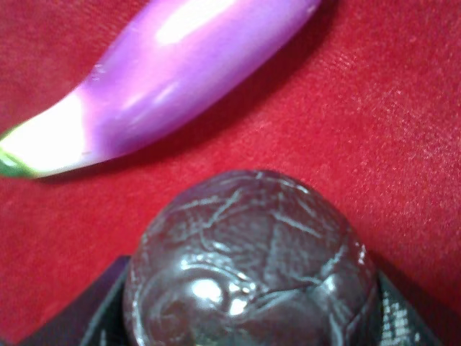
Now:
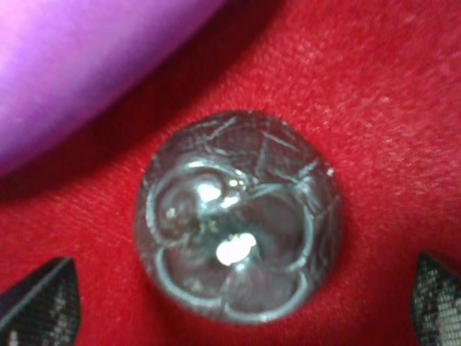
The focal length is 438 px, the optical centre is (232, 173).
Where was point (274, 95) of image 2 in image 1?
[323, 91]
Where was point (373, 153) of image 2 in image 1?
[391, 130]
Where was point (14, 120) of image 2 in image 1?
[174, 105]
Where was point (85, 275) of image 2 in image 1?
hidden
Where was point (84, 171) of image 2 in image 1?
[194, 144]
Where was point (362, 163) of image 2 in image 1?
[384, 136]
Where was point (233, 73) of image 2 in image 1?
[295, 77]
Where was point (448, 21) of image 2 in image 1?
[440, 40]
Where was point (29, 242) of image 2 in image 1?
[155, 193]
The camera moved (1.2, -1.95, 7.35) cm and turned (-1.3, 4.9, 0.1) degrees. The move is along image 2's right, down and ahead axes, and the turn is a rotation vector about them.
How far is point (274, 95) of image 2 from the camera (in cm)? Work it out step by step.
Same point in image 1: (323, 91)
Lens distortion: small
Without the rotation = (323, 91) rotated by (1.3, -4.9, -0.1) degrees = (285, 82)
Shift in y = 82 − 95 = -13 px
Pixels from centre = 82 − 173 = -91 px
Depth = (focal length × move down − pixels from centre × move ahead) / shift = (438 × (-1.95) − (-91) × 7.35) / (-13) = (-854.1 − (-668.85)) / (-13) = -185.25 / (-13) = 14.2 cm
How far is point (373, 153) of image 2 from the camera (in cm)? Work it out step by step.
Same point in image 1: (391, 130)
Lens distortion: small
Without the rotation = (391, 130) rotated by (1.3, -4.9, -0.1) degrees = (350, 121)
Shift in y = 121 − 153 = -32 px
Pixels from centre = 121 − 173 = -52 px
Depth = (focal length × move down − pixels from centre × move ahead) / shift = (438 × (-1.95) − (-52) × 7.35) / (-32) = (-854.1 − (-382.2)) / (-32) = -471.9 / (-32) = 14.7 cm
